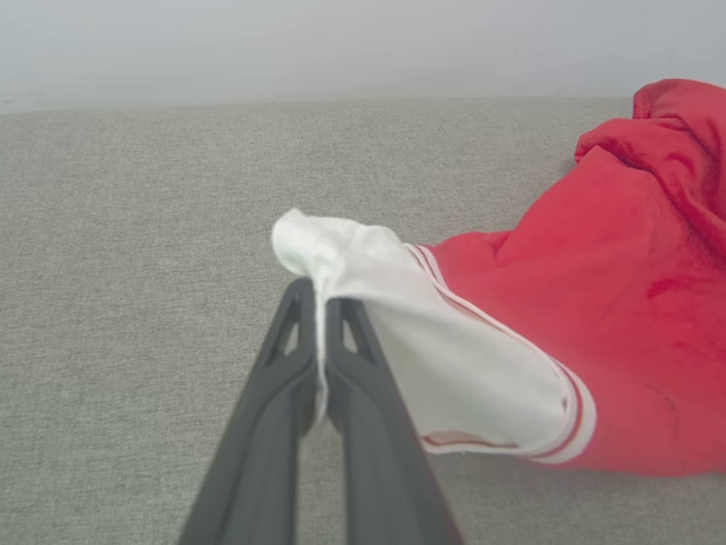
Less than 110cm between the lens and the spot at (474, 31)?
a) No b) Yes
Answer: b) Yes
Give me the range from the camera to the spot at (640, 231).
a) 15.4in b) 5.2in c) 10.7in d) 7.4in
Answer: c) 10.7in
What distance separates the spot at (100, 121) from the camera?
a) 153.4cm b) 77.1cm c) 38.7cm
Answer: c) 38.7cm
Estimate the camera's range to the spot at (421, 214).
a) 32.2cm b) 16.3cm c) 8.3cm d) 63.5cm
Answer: a) 32.2cm
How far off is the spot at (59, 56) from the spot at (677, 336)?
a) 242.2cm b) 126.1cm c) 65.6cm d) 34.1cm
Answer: c) 65.6cm
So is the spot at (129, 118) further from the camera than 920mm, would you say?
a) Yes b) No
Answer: b) No
